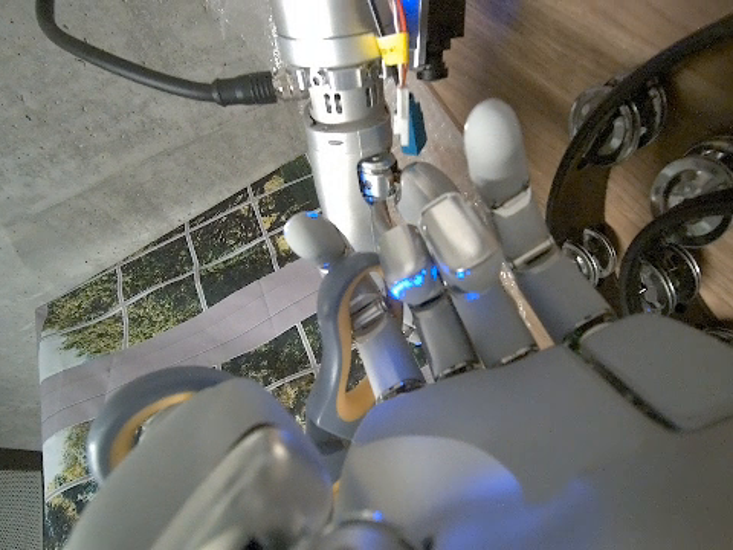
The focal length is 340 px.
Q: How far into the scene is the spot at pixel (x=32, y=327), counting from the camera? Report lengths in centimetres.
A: About 111 cm.
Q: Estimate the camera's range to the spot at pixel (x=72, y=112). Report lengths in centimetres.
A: About 80 cm.
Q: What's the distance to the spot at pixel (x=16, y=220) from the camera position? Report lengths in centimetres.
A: About 90 cm.
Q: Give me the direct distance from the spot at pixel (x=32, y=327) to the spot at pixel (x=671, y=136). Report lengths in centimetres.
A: About 151 cm.
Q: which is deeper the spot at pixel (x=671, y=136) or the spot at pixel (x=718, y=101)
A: The spot at pixel (x=671, y=136).
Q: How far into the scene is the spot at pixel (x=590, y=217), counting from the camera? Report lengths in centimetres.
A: About 21 cm.
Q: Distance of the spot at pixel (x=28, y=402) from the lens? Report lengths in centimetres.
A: About 130 cm.
